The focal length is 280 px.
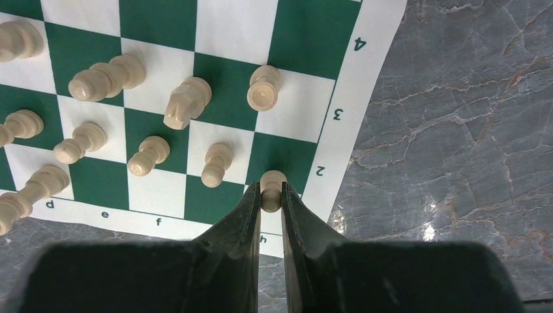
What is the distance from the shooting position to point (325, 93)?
0.150m

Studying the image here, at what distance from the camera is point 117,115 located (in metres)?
0.158

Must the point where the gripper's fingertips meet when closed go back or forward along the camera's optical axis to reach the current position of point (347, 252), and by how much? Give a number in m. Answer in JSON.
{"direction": "back", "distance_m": 0.116}

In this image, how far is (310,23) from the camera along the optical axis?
0.438 feet

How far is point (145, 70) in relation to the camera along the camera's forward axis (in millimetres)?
146

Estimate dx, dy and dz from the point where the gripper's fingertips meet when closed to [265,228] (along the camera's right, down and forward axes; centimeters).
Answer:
(-0.5, 3.2, 4.5)

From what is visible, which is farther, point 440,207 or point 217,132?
point 440,207

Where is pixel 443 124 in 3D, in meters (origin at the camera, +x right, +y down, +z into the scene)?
(0.095, -0.019, 0.158)

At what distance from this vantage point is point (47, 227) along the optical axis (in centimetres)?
20.1

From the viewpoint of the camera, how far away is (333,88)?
14.8 cm

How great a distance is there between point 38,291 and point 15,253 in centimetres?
25.9

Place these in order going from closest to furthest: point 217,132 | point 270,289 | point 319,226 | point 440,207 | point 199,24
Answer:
point 319,226 < point 199,24 < point 217,132 < point 440,207 < point 270,289

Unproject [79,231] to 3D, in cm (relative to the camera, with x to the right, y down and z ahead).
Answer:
(-14.2, 5.4, 20.2)

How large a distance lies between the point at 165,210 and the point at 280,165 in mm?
85

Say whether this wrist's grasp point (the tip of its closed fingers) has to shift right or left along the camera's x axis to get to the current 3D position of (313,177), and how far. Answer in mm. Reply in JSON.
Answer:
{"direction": "right", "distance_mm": 26}

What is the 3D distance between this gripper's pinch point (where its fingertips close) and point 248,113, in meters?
0.044

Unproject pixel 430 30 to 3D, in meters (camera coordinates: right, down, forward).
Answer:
(0.075, -0.062, 0.136)

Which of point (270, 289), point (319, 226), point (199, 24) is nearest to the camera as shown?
point (319, 226)

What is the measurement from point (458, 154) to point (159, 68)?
17.6 cm

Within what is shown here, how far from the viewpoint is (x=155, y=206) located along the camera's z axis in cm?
18.8

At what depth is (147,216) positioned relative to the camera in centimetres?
19.2

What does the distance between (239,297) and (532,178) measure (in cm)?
20.2

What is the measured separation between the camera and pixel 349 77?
14.5 cm

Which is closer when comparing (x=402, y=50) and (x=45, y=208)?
(x=402, y=50)

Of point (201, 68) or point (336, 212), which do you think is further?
point (336, 212)

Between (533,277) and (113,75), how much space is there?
31.2 cm

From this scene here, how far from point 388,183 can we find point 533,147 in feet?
0.275
